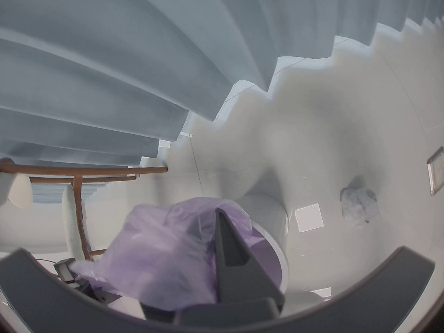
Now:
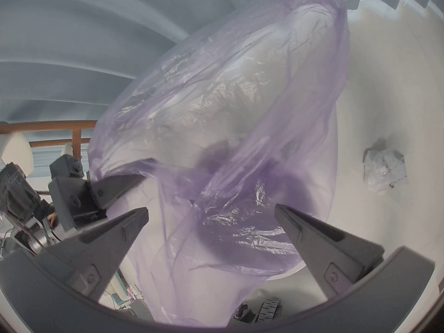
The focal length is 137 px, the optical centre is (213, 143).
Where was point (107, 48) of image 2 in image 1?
[106, 109]
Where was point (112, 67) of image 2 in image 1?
[112, 125]
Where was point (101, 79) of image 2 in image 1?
[101, 131]
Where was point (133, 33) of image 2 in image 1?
[129, 95]
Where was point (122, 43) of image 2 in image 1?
[120, 104]
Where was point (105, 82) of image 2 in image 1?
[104, 133]
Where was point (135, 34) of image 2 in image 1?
[131, 96]
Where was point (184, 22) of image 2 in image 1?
[174, 92]
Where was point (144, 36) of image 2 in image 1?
[139, 98]
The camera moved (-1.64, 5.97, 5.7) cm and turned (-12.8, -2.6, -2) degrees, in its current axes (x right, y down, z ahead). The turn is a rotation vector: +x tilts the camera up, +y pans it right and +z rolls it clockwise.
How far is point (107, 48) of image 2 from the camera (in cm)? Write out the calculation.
Match in image 1: (106, 109)
Lens distortion: too large to triangulate
Depth by eye ≈ 23.7 cm
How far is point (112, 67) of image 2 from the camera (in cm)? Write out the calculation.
Match in image 1: (112, 125)
Lens distortion: too large to triangulate
Depth by eye ≈ 27.8 cm
